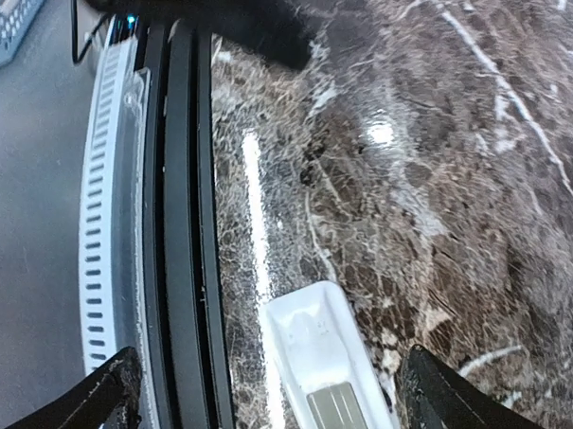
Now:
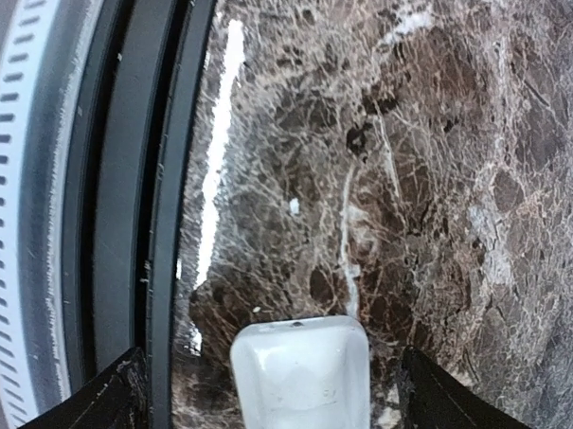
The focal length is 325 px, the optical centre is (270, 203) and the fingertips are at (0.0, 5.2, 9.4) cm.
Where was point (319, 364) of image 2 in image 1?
[310, 308]
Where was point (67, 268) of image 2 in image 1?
[149, 302]
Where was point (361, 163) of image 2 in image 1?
[312, 189]
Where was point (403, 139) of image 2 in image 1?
[334, 168]
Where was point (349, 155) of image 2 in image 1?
[303, 187]
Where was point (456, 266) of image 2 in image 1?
[395, 232]
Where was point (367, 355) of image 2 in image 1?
[344, 300]
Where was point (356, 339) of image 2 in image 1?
[331, 288]
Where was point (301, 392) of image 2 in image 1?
[304, 328]
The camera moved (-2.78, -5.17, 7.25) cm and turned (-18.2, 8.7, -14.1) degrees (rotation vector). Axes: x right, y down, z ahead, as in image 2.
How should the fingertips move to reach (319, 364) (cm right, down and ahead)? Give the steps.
Same point in image 1: (310, 308)
Lens distortion: significant, but it mostly cancels in the depth
Corrected for the turn = (310, 308) rotated by (18.2, -8.7, 14.1) degrees = (247, 202)
Shift in y = 202 - 364 = -162 px
Pixels from centre = 202 - 203 = -1 px
Depth = (focal length · move down - pixels from centre · move ahead) / shift = (325 · (-5.17) - (-1) · 7.25) / (-162) = (-1680.25 - (-7.25)) / (-162) = -1673 / (-162) = 10.3 cm
Right of the camera ≈ 1.7 cm
Down from the camera ≈ 5.6 cm
From the fingertips = (right, down, depth) - fingertips = (1.7, 5.6, 10.3) - (0.0, 5.2, 9.4) = (1.7, 0.4, 0.9) cm
Is that point where the fingertips would close? maybe
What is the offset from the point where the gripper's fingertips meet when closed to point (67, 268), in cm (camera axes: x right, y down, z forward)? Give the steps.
Same point in image 1: (149, 302)
Lens distortion: significant, but it mostly cancels in the depth
Corrected for the turn = (149, 302) rotated by (18.2, -8.7, 14.1) degrees = (85, 160)
Shift in y = 160 - 268 = -108 px
Pixels from centre = 160 - 203 = -43 px
Depth = (focal length · move down - pixels from centre · move ahead) / shift = (325 · (-5.17) - (-43) · 7.25) / (-108) = (-1680.25 - (-311.75)) / (-108) = -1368.5 / (-108) = 12.7 cm
Right of the camera ≈ -9.3 cm
Down from the camera ≈ 3.0 cm
From the fingertips = (right, down, depth) - fingertips = (-9.3, 3.0, 12.7) - (0.0, 5.2, 9.4) = (-9.3, -2.2, 3.3) cm
Is that point where the fingertips would close? no
